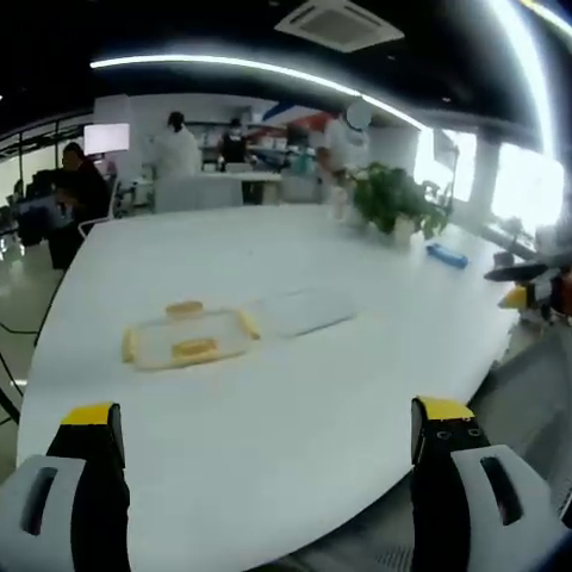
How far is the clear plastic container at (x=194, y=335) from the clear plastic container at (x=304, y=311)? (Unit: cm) 19.5 centimetres
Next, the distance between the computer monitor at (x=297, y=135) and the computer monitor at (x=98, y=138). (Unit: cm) 357.1 centimetres
